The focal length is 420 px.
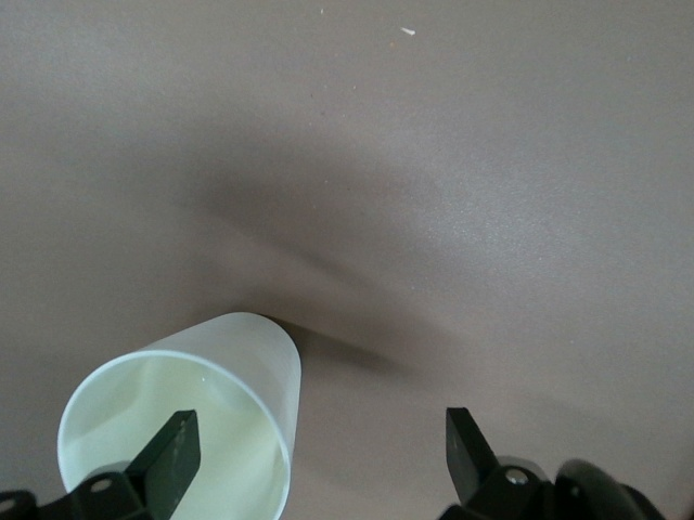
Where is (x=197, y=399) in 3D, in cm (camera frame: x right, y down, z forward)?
(-7.5, 6.8, 20.6)

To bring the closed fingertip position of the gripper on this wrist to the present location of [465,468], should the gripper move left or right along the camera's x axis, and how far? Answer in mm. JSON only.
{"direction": "right", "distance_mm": 45}

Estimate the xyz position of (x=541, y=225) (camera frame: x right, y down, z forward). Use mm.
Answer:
(88, -16, 191)

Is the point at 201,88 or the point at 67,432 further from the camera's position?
the point at 201,88

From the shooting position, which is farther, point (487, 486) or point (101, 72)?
point (101, 72)

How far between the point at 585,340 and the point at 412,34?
0.531 feet

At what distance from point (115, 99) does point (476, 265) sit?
7.32 inches

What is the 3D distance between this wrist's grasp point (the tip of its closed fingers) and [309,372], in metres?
0.046

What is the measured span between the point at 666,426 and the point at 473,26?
209 millimetres

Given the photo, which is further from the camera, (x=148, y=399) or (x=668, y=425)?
(x=668, y=425)

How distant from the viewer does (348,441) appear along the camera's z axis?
213 mm

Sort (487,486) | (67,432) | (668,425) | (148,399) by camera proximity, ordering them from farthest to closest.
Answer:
1. (668,425)
2. (148,399)
3. (67,432)
4. (487,486)

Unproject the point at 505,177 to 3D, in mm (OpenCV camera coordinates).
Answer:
(71, -38, 189)

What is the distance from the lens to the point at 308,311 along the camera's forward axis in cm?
20.4

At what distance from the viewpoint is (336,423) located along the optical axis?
0.212 metres

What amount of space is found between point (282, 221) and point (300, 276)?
0.091ft

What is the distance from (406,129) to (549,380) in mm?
138

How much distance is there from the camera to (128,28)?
7.45 inches

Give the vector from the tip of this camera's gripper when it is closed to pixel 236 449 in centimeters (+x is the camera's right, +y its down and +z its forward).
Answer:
(-4.0, 2.5, 2.5)

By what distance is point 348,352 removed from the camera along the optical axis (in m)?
0.206

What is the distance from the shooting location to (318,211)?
7.74 inches

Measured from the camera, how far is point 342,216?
196 millimetres

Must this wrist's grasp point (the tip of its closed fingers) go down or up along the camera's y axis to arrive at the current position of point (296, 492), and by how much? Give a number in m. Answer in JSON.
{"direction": "down", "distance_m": 0.061}

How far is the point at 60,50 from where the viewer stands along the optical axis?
193 millimetres

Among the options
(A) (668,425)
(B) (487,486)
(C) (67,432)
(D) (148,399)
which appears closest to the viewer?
(B) (487,486)

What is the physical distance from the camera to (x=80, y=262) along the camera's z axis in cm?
20.7

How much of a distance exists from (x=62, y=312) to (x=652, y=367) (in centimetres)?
29.2
